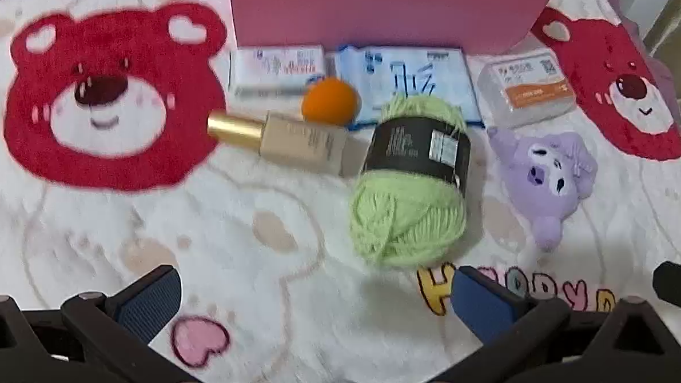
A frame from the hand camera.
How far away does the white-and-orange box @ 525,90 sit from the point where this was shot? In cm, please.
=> 34.9 centimetres
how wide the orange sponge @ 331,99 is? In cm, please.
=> 4.6 centimetres
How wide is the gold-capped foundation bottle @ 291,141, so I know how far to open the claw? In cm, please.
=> 3.6 centimetres
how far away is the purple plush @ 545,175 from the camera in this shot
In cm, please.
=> 30.6 centimetres
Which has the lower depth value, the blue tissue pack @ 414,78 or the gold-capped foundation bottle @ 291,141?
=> The gold-capped foundation bottle
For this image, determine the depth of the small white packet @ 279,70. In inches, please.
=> 13.9 inches
